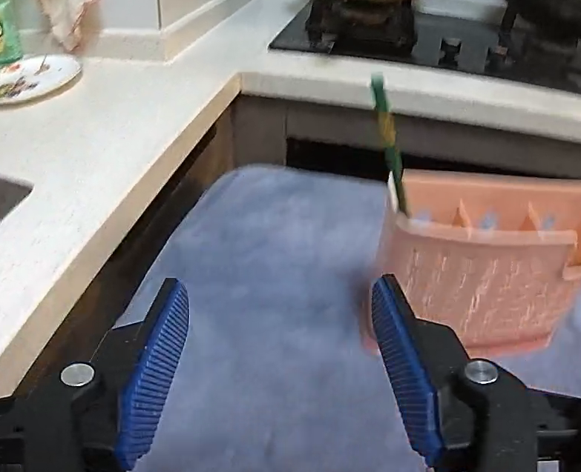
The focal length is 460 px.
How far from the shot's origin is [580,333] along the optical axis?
1.267 feet

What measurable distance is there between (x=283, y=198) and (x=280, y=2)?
2.504ft

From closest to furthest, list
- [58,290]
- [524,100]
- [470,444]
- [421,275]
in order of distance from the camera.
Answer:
[470,444] → [421,275] → [58,290] → [524,100]

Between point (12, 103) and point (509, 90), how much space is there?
805 mm

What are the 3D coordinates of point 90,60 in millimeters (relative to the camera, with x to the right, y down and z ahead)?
(-367, -312, 732)

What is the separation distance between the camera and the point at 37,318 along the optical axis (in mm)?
325

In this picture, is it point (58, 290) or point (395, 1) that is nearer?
point (58, 290)

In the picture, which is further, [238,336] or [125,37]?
[125,37]

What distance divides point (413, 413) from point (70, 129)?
22.71 inches

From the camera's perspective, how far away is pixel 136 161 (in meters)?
0.485

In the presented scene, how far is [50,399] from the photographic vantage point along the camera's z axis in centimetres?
7.1

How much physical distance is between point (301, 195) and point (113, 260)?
0.231 metres

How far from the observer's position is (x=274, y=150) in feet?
2.619

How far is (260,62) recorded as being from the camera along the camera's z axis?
2.371 feet

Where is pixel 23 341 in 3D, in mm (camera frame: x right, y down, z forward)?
(-207, 91, 310)

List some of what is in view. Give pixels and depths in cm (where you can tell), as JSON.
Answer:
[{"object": "white counter", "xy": [69, 160], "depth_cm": 48.3}, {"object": "green soap bottle", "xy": [0, 15], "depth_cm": 67.0}, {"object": "blue-grey cloth", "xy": [269, 367], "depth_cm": 36.5}, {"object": "pink slotted utensil basket", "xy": [488, 260], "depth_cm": 29.6}, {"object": "decorated plate", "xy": [28, 78], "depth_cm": 64.5}, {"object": "green chopstick", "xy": [386, 138]}]

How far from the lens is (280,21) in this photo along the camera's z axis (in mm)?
923

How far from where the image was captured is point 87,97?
0.609 m
